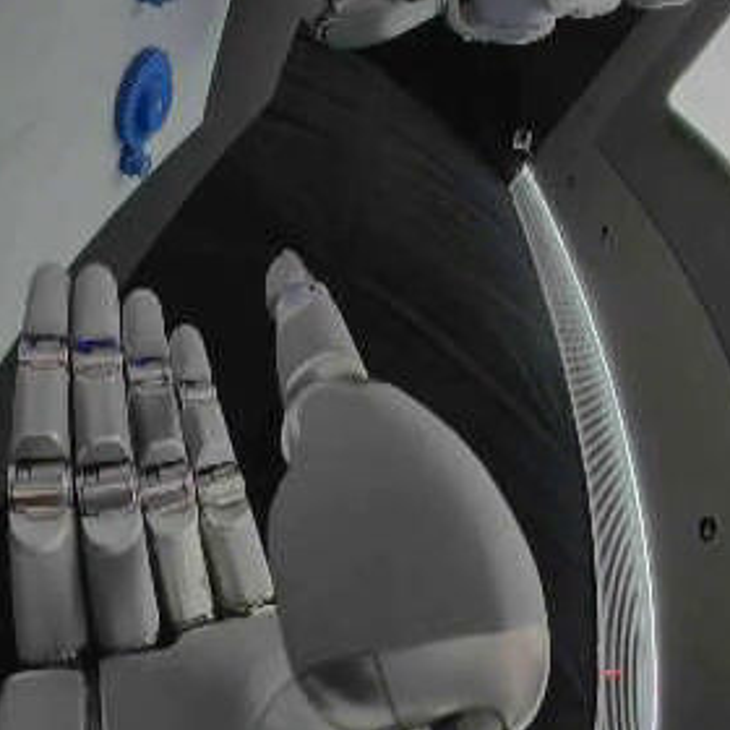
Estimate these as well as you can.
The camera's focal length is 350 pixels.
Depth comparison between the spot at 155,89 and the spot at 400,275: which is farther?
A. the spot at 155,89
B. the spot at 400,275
B. the spot at 400,275
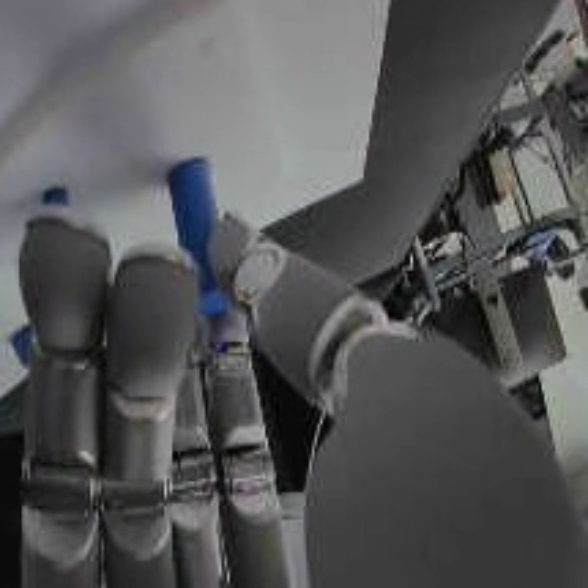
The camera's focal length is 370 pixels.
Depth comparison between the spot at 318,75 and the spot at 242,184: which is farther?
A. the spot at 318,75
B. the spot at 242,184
B. the spot at 242,184
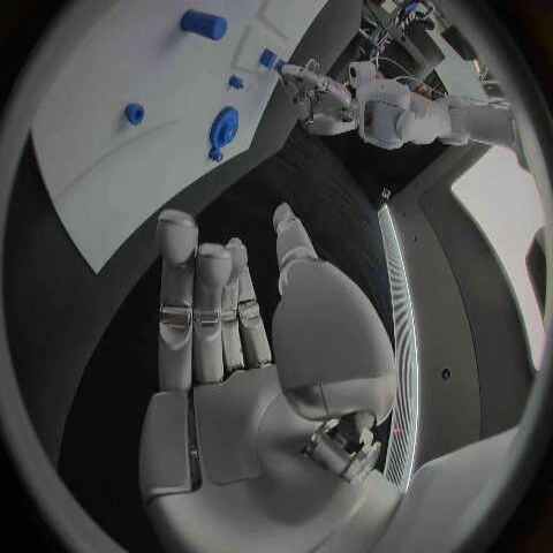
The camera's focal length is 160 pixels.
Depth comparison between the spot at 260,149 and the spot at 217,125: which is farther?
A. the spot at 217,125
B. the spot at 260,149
B. the spot at 260,149
